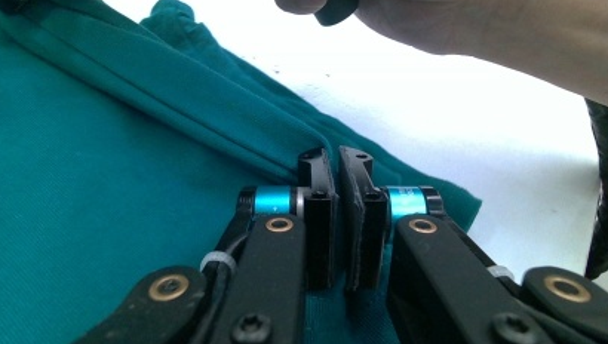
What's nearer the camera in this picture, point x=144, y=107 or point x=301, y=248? point x=301, y=248
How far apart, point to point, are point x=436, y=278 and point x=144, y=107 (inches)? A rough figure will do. 6 inches
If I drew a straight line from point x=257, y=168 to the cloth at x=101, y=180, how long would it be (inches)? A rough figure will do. 3 inches
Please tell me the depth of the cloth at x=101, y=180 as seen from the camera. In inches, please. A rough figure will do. 5 inches
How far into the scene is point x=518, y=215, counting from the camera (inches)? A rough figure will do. 7 inches
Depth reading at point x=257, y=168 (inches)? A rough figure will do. 6 inches
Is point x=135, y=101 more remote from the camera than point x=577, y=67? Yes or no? yes
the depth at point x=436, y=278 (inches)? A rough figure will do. 2 inches
